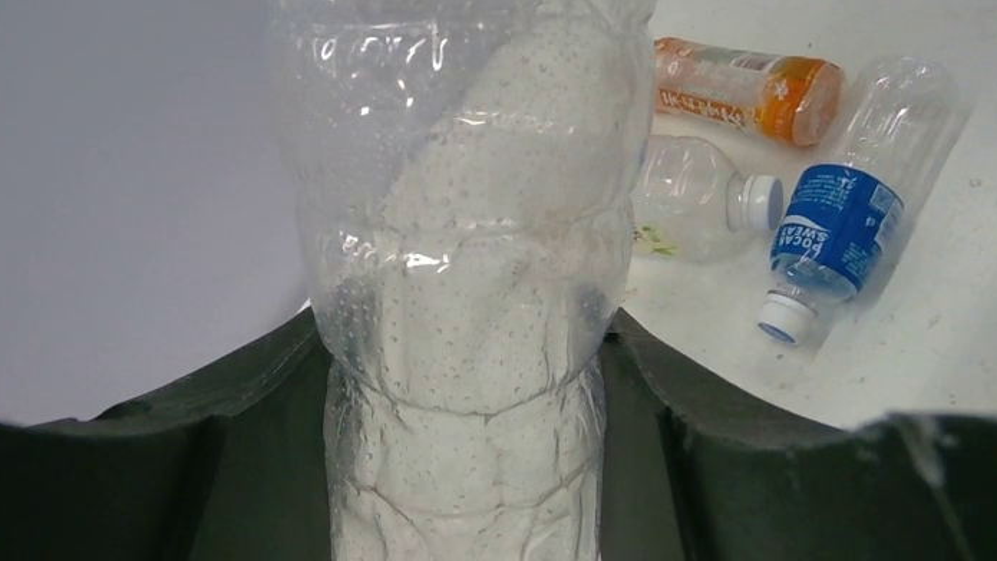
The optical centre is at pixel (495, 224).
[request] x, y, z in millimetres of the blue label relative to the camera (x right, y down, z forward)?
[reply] (216, -7, 384)
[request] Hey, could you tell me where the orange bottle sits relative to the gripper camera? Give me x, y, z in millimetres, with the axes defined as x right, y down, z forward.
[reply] (204, -98, 465)
